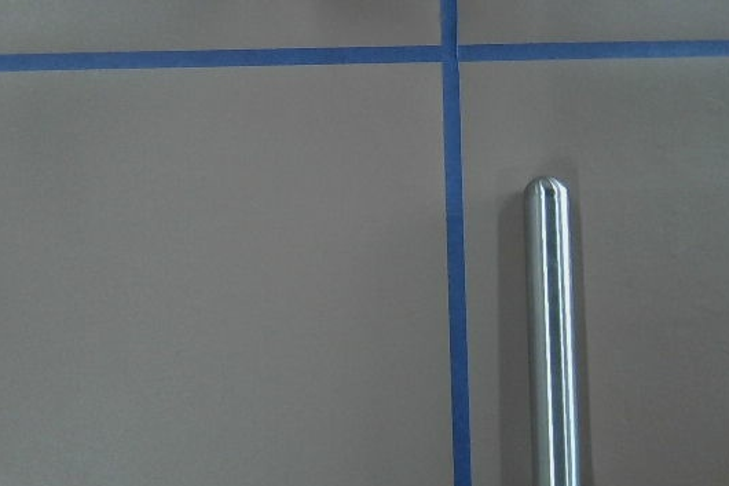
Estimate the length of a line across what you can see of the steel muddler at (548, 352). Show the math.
Actual size ≈ 2.5 cm
Edge pixels: (529, 353), (576, 352)
Size in pixels = √((576 - 529)² + (353 - 352)²) = 47 px
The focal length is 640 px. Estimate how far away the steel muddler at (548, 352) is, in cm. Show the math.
Depth = focal length × actual size / size in pixels = 640 × 2.5 / 47 = 34.0 cm
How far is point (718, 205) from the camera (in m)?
0.369
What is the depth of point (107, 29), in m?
0.372
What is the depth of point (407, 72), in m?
0.371
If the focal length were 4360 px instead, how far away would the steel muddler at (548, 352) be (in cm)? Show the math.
Depth = focal length × actual size / size in pixels = 4360 × 2.5 / 47 = 231.9 cm
